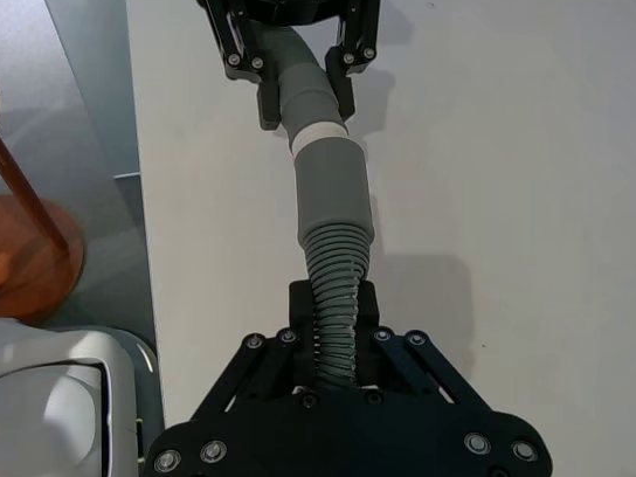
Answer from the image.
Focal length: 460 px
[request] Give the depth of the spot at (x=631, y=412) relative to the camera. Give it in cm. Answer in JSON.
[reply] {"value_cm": 22.2}
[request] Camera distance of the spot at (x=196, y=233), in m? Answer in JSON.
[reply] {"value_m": 0.274}
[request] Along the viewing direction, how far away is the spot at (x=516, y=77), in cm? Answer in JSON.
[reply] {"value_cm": 34.0}
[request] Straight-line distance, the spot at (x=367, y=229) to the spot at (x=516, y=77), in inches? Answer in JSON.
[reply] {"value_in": 9.6}
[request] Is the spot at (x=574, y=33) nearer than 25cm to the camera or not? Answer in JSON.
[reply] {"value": false}
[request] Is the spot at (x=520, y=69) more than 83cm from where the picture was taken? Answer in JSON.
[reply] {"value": false}
